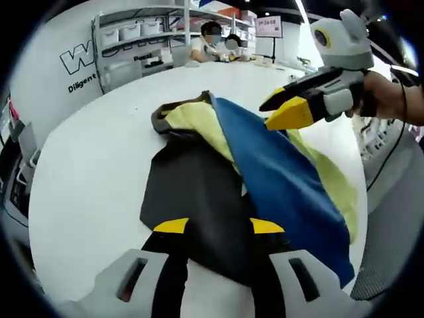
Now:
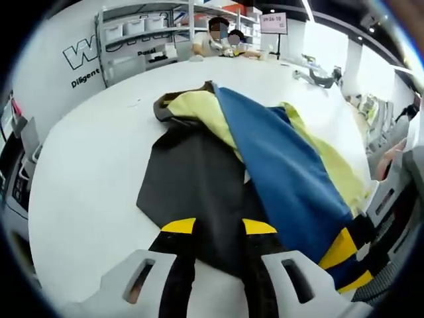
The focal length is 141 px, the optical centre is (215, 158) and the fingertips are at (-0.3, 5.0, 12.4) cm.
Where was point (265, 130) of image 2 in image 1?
[262, 142]
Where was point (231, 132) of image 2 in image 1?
[229, 146]
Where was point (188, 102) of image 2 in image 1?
[186, 114]
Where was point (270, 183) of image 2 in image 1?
[266, 195]
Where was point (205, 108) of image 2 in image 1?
[203, 121]
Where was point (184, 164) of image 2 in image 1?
[183, 179]
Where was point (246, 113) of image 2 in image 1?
[243, 125]
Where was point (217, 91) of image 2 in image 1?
[214, 102]
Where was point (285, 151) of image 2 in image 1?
[281, 162]
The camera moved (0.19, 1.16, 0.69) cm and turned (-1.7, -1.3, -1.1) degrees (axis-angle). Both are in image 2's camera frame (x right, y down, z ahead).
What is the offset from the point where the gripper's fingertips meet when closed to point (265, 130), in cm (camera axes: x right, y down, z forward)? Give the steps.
Match in image 1: (262, 142)
Lens distortion: small
Without the rotation = (262, 142) rotated by (1.7, 1.3, 1.1) degrees = (266, 139)
Parallax in y = 139 - 130 = 9 px, too small to triangulate
Depth by eye ≈ 19.2 cm
Right of the camera ≈ 7.3 cm
Down from the camera ≈ -4.2 cm
From the fingertips = (right, down, depth) - fingertips = (7.3, -4.2, 19.2) - (-0.3, 5.0, 12.4) = (7.6, -9.2, 6.8) cm
Between the fingers? no
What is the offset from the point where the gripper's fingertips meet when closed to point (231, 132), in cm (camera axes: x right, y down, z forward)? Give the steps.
Match in image 1: (229, 146)
Lens distortion: small
Without the rotation = (229, 146) rotated by (1.7, 1.3, 1.1) degrees = (233, 142)
Parallax in y = 142 - 132 = 10 px
Pixels from centre = 142 - 158 = -16 px
Depth = (focal length * move down - pixels from centre * move ahead) / parallax = (141 * 1.16 - (-16) * 0.69) / 10 = (163.56 - (-11.04)) / 10 = 174.6 / 10 = 17.5 cm
Right of the camera = (x - centre x) * depth / focal length = (231 - 215) * 17.5 / 141 = 2.0 cm
Down from the camera = (y - centre y) * depth / focal length = (132 - 158) * 17.5 / 141 = -3.2 cm
From the fingertips = (right, down, depth) - fingertips = (2.0, -3.2, 17.5) - (-0.3, 5.0, 12.4) = (2.3, -8.2, 5.1) cm
Between the fingers? no
